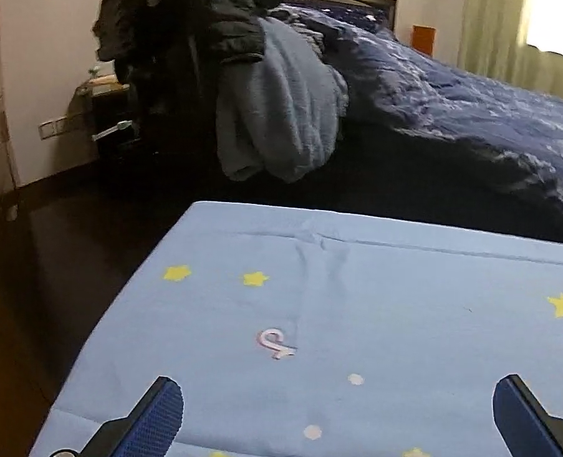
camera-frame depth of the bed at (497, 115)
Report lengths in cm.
82.5
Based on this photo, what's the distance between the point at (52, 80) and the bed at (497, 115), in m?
1.986
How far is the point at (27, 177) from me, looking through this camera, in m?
1.737
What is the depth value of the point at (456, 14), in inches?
116.2
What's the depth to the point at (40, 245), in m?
1.361
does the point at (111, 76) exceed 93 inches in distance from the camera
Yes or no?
no
